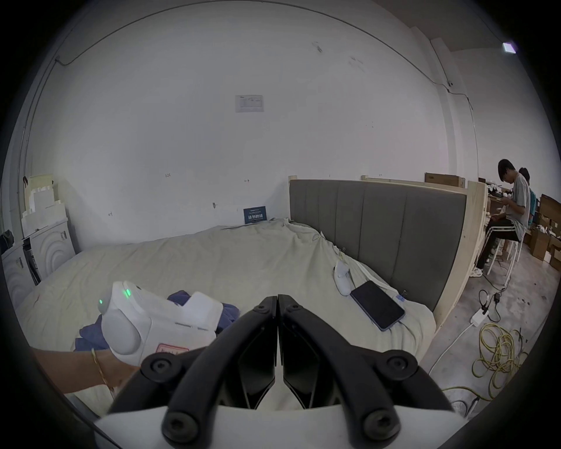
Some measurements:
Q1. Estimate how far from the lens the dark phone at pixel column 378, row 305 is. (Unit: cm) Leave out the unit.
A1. 35.0

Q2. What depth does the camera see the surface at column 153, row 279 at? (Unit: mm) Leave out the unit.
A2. 526

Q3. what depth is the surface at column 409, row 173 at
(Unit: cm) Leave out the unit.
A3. 179.8

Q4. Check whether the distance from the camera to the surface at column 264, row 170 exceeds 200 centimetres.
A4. No.

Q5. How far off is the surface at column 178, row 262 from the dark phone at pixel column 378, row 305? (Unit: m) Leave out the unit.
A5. 0.799

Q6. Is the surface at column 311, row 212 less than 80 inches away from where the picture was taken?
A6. Yes.

